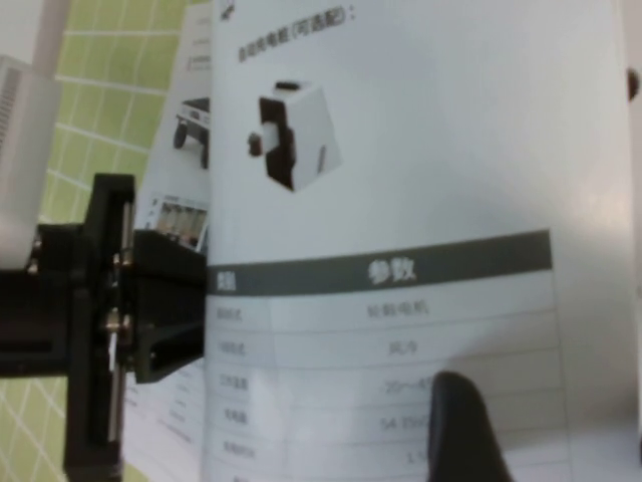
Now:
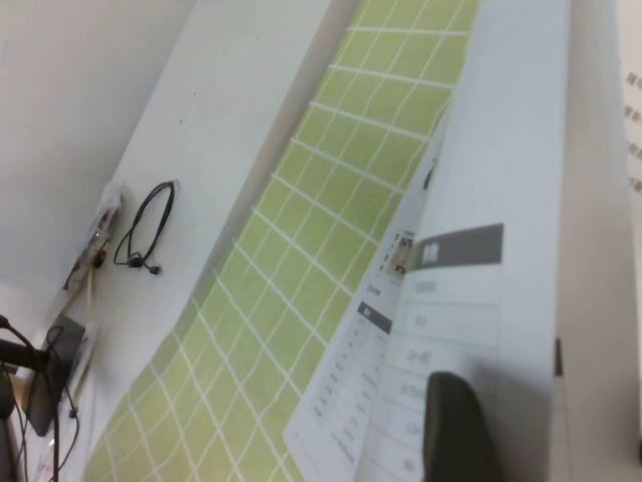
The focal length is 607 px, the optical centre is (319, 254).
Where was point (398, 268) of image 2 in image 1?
[170, 235]
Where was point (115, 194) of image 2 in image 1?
out of view
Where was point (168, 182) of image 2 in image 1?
out of view
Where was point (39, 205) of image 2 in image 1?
out of view
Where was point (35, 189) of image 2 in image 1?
out of view
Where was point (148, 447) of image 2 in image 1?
out of view
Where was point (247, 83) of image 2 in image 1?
out of view
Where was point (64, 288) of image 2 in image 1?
out of view
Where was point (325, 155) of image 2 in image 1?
[81, 130]
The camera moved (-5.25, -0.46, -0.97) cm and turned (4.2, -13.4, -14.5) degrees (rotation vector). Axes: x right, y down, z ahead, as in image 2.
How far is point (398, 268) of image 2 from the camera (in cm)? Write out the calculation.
Match in image 1: (170, 235)
Lens distortion: small
Without the rotation = (170, 235) rotated by (-4.2, 13.4, 14.5) degrees = (317, 261)
Disparity in x = 317 - 398 = -81 px
Pixels from centre = 317 - 319 = -2 px
Depth = (focal length * move right - pixels from centre * move ahead) / disparity = (607 * (-5.25) - (-2) * (-0.97)) / (-81) = (-3186.75 - 1.94) / (-81) = -3188.69 / (-81) = 39.4 cm
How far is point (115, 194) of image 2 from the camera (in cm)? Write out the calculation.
Match in image 1: out of view, so can't triangulate
Estimated depth ~ 100.4 cm
